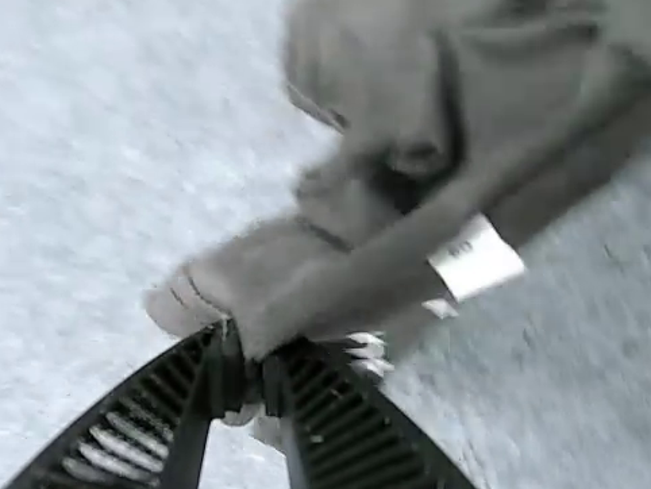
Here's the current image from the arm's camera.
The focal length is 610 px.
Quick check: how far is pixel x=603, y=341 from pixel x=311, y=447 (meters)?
About 0.226 m, straight-line.
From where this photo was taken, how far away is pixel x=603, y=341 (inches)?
Depth: 11.1 in.
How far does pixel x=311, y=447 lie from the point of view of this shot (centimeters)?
Maybe 9.3 cm.
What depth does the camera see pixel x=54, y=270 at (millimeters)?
The camera is 453 mm from pixel x=54, y=270.
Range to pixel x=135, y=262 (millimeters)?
That's 414 mm.
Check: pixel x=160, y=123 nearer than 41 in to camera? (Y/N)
Y
